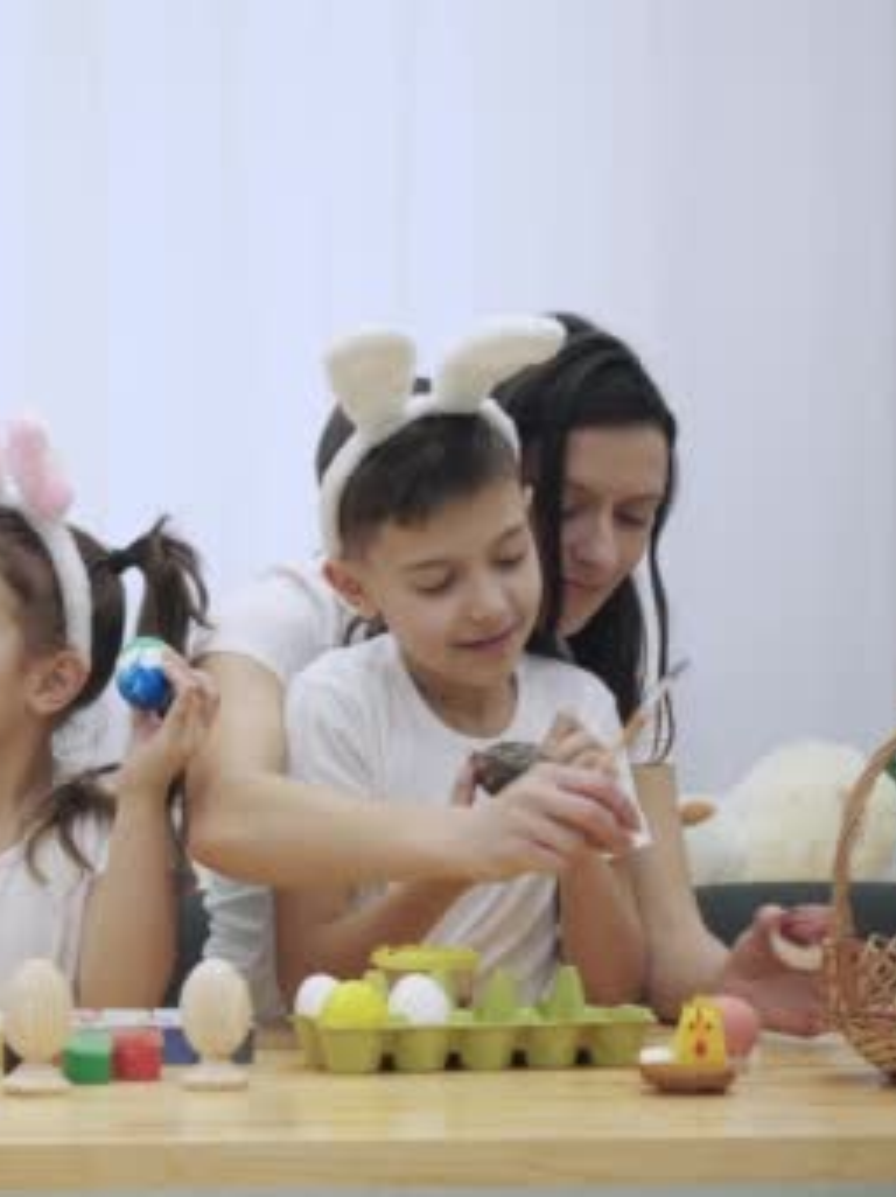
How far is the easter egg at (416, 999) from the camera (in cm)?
188.9
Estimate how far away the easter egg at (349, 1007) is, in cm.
186.7
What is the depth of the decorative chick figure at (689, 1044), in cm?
173.4
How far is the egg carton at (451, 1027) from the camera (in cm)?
189.5
